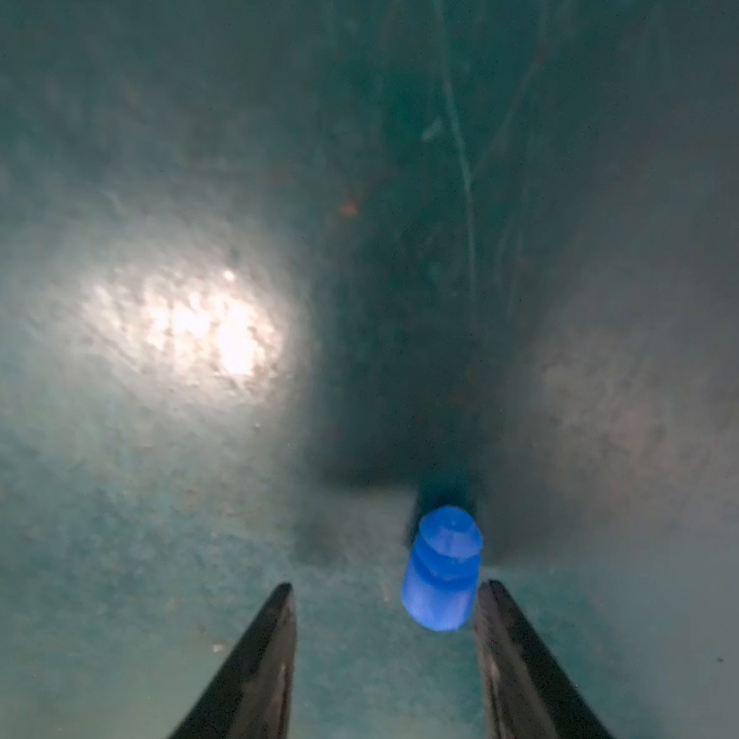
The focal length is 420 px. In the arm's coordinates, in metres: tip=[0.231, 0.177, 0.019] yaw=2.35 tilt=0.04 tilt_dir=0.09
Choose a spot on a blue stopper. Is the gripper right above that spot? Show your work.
Blue stopper: pixel (445, 557)
Where the gripper would land: (385, 572)
Error right in the image ≈ 0.012 m
Error up in the image ≈ 0.016 m
Image right, in the arm's axes = (cos(yaw), sin(yaw)) = (cos(2.35), sin(2.35)) = (-0.703, 0.711)
Image up, in the arm's axes = (-sin(yaw), cos(yaw)) = (-0.711, -0.703)
Move = error right × image right + error up × image up = 0.012 × (-0.703, 0.711) + 0.016 × (-0.711, -0.703) = (-0.020, -0.003) m
Target = tip + move = (0.231, 0.177) + (-0.020, -0.003) = (0.211, 0.174) m
Distance to move = √((-0.020)² + (-0.003)²) = 0.02022 m
Lined up (within 0.02 m)? 0.02022 ≥ 0.02, so no
